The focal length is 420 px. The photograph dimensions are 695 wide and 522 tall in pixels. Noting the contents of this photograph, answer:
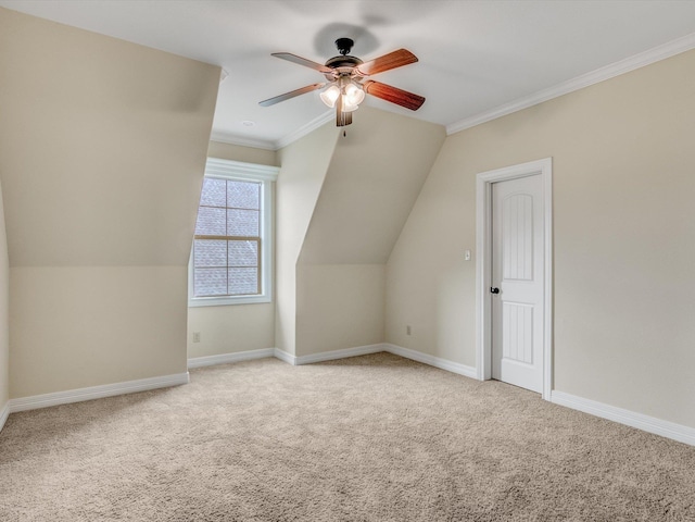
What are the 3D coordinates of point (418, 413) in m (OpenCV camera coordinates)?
(0.56, 1.20, 3.27)

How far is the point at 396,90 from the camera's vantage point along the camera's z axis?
2670 mm

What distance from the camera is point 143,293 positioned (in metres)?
3.80

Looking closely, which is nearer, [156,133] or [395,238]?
[156,133]

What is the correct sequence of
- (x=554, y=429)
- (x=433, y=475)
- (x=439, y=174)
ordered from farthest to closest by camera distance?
(x=439, y=174) > (x=554, y=429) > (x=433, y=475)

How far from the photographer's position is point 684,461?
2506 mm

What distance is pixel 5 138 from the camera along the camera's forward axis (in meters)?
2.72

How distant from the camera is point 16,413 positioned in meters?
3.19

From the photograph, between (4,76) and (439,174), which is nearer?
(4,76)

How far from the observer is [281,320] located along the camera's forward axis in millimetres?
5004

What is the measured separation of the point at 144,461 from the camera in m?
2.48

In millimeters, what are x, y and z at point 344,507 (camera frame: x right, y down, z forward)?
(-13, 1210, 2047)

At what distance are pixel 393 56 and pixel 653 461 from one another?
2823mm

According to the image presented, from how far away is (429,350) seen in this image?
4.76 m

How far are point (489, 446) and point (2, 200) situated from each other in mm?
3743

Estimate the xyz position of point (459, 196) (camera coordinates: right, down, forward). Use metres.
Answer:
(1.18, -0.68, 4.38)

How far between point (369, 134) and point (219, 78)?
155 centimetres

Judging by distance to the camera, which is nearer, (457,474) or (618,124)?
(457,474)

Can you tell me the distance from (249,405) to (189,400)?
1.74 ft

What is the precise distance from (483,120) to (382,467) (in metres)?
3.27

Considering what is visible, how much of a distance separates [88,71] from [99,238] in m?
1.34

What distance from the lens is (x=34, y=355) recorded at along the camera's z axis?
11.0ft

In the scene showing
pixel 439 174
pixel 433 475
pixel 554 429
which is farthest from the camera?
pixel 439 174
